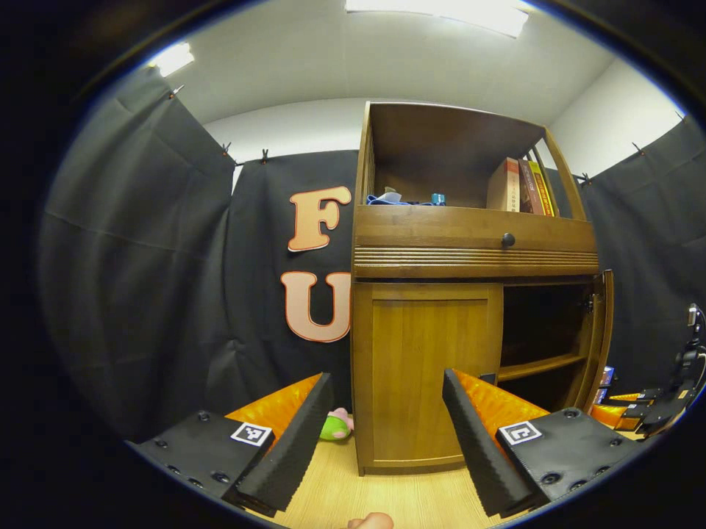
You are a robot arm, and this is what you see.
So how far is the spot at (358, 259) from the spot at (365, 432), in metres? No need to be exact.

0.40m

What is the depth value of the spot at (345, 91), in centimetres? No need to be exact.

175cm

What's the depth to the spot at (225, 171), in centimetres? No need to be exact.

98cm

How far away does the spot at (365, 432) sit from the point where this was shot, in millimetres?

367mm

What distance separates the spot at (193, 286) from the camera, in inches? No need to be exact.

29in

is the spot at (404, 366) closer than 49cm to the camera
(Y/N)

Y

